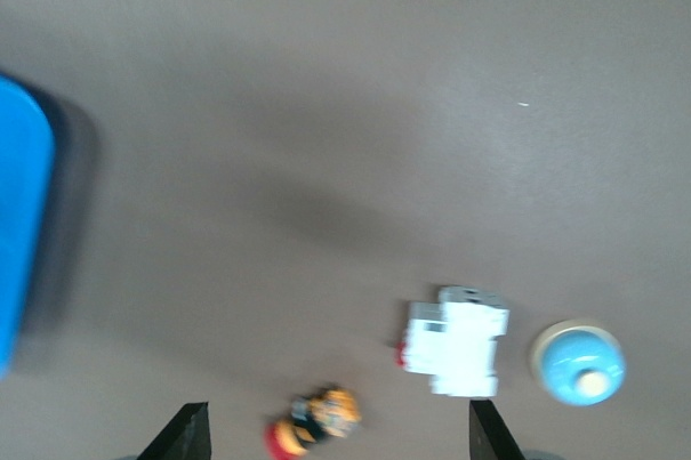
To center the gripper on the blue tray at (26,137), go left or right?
Left
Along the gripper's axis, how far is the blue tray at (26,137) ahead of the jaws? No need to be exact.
Roughly 8 inches
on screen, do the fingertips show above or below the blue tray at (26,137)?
Below
